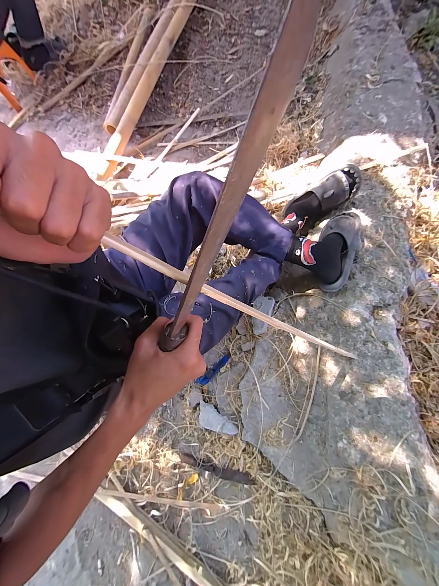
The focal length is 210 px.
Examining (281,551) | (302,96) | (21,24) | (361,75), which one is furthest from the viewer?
(21,24)

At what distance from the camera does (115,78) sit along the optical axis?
4.443 feet

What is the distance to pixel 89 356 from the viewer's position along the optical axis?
30.0cm

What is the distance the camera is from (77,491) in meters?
0.24

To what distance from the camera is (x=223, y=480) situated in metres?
0.69

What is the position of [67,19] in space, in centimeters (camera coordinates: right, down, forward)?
(-115.7, -207.5, 157.8)

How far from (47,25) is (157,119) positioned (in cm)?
149.3

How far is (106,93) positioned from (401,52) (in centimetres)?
162.3

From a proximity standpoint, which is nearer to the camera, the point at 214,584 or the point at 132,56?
the point at 214,584

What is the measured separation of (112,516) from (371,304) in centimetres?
111.4

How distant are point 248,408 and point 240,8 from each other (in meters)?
2.40

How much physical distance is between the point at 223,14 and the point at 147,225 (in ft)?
6.05

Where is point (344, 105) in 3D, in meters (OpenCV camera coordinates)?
(0.572, -0.856, 0.952)

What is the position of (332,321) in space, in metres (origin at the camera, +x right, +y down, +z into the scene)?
(0.371, 0.093, 0.679)

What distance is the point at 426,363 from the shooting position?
0.73m

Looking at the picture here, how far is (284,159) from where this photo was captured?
1.03 m

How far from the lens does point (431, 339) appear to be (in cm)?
75.4

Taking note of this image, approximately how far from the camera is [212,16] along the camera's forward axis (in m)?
1.36

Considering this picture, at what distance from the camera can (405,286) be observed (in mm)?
702

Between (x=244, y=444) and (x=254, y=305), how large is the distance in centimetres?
44.4

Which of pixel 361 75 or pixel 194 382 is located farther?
pixel 361 75

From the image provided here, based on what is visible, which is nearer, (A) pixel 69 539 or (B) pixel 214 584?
(B) pixel 214 584

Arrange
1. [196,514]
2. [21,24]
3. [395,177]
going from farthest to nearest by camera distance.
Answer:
[21,24] → [395,177] → [196,514]
